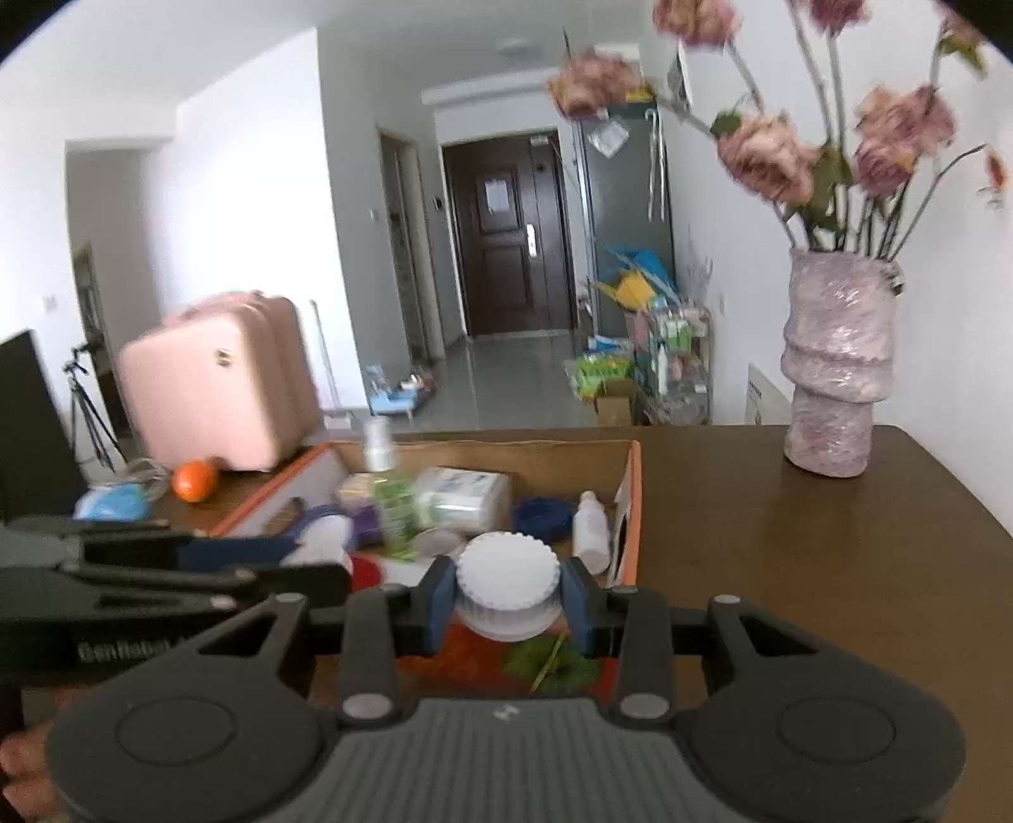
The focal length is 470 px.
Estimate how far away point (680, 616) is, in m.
0.09
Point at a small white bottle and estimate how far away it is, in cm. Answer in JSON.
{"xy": [589, 521], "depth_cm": 38.2}
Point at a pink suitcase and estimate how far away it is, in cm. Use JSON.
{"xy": [220, 384], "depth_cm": 54.3}
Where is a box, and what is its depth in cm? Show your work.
Position in the image: (617, 395)
Opposite edges: (594, 402), (634, 402)
Size in the image = 634 - 594 = 40 px
Physical size ≈ 18.4 cm
Distance = focal length * physical size / size in the image = 470 * 18.4 / 40 = 216.2 cm
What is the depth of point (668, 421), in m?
2.06
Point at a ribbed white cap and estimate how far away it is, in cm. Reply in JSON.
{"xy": [508, 575], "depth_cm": 14.0}
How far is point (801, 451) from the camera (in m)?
0.46
